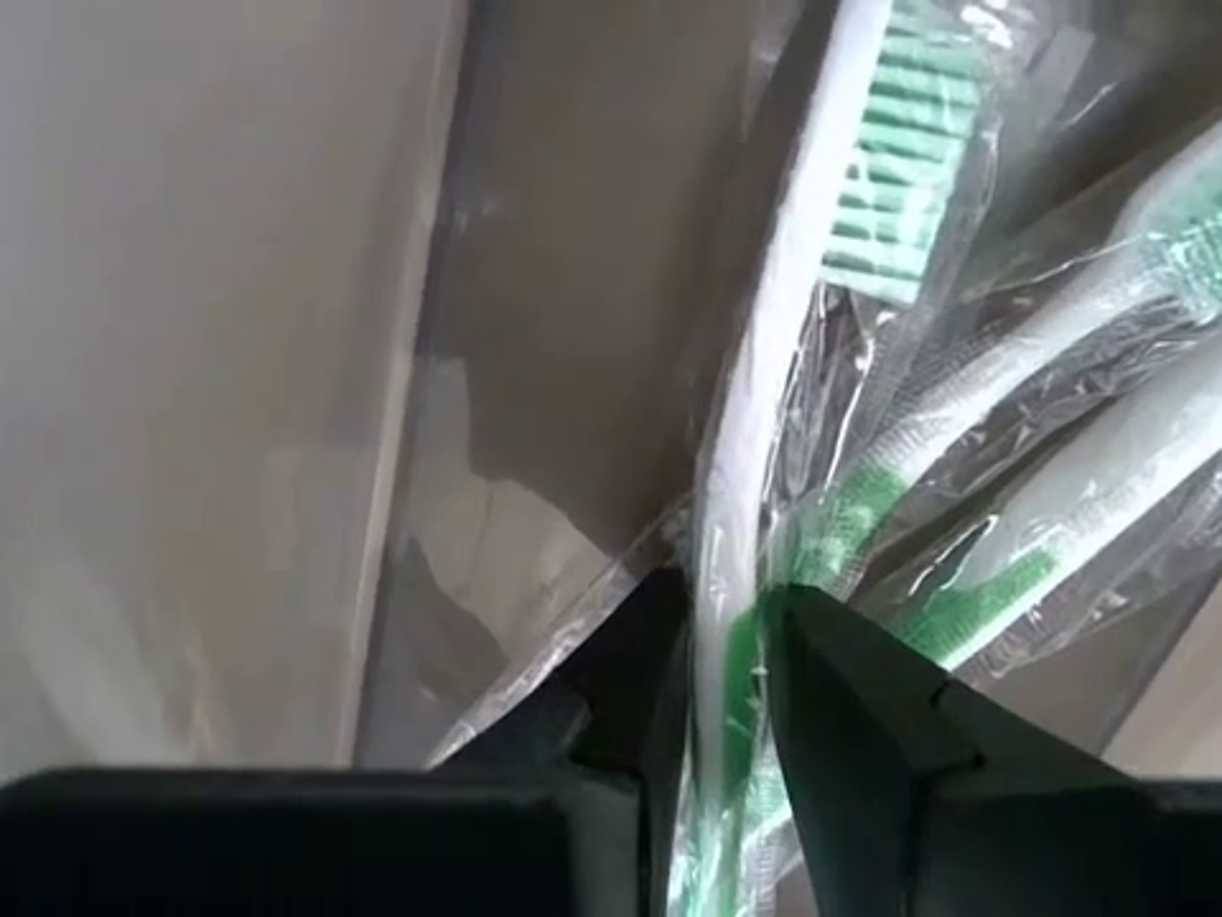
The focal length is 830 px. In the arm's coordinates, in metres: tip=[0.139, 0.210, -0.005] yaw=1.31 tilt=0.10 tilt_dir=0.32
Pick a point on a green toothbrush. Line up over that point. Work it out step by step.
Green toothbrush: at (731, 485)
Going straight down, the gripper lands at: (729, 600)
Error right in the image ~ -0.001 m
Error up in the image ~ 0.018 m
Image right, in the arm's axes = (cos(yaw), sin(yaw)) = (cos(1.31), sin(1.31)) = (0.258, 0.966)
Image up, in the arm's axes = (-sin(yaw), cos(yaw)) = (-0.966, 0.258)
Move = error right * image right + error up * image up = -0.001 * (0.258, 0.966) + 0.018 * (-0.966, 0.258) = (-0.018, 0.004) m
New position = tip + move = (0.139, 0.210) + (-0.018, 0.004) = (0.121, 0.214) m
Length of the move = sqrt((-0.018)**2 + 0.004**2) = 0.018 m
Already lined up (within 0.02 m)? 0.018 < 0.02, so yes
